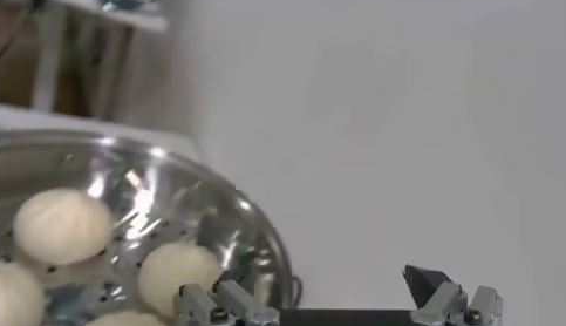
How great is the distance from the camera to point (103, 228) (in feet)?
1.195

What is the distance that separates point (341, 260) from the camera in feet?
1.751

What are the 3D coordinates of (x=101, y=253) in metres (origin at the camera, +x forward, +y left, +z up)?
(0.370, 0.168, -0.085)

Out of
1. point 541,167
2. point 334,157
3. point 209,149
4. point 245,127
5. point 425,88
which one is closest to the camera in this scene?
point 541,167

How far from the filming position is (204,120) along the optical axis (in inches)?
38.51

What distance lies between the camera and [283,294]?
327mm

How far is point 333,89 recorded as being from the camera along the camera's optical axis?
0.593 metres

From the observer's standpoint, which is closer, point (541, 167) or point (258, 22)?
point (541, 167)

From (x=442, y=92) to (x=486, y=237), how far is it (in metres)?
0.170

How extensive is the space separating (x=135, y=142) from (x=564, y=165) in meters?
0.416

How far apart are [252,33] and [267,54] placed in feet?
0.291

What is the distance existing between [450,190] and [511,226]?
0.248 ft

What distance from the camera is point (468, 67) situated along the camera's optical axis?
16.20 inches

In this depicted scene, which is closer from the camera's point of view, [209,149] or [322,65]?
[322,65]

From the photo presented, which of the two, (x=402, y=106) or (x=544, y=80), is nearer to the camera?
(x=544, y=80)

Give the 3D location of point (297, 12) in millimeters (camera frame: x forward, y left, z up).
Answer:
(699, -26, 264)

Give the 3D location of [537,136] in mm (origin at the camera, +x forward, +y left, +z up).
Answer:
(344, -237, 25)

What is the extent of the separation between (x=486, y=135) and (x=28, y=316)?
427 mm

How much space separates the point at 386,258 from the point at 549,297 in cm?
18.6

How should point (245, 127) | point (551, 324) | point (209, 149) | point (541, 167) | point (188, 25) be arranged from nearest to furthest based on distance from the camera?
point (551, 324) → point (541, 167) → point (245, 127) → point (209, 149) → point (188, 25)

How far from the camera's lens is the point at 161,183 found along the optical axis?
0.431 metres

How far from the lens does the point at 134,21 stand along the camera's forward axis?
32.17 inches

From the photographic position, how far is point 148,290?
0.341 metres
